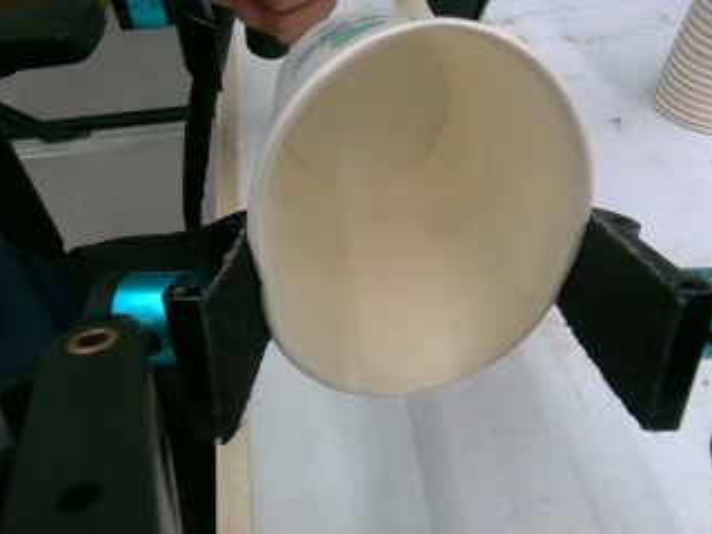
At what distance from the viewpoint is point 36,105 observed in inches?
63.46

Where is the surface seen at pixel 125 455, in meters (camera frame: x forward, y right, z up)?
(0.052, -0.024, -0.020)

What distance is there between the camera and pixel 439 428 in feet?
0.661

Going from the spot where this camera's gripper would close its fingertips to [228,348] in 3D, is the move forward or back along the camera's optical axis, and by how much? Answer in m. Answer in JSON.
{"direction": "back", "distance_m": 0.033}

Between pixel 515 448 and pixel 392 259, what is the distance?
0.117 metres

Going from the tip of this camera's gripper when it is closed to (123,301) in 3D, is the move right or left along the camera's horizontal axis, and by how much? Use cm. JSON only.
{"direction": "left", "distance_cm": 5.1}

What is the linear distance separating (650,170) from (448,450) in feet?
0.721

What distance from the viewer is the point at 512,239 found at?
4.23 inches

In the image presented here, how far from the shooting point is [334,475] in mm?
194

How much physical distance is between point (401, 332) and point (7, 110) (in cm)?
164.4

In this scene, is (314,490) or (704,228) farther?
(704,228)

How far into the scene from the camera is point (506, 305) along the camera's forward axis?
0.349ft

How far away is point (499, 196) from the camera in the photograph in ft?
0.363

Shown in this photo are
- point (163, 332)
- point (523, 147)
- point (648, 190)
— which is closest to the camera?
point (163, 332)

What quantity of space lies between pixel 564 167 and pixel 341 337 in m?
0.057

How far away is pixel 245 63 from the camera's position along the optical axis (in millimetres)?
407

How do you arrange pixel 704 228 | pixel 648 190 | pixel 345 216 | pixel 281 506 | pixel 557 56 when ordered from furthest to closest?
pixel 557 56
pixel 648 190
pixel 704 228
pixel 281 506
pixel 345 216

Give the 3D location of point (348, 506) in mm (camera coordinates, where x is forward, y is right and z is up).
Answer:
(186, -3, -92)

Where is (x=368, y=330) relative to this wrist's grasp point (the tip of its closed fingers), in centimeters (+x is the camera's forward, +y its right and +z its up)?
(-0.6, -1.2, -0.7)

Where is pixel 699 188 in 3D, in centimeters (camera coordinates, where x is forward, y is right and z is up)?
(27.6, 20.5, 4.7)

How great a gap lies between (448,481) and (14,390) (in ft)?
0.527

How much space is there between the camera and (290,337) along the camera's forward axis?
0.303ft

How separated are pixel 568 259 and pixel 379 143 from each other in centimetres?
6.1

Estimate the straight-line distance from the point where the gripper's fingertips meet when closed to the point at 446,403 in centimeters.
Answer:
11.2

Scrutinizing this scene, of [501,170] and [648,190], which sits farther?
[648,190]

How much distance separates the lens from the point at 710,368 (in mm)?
206
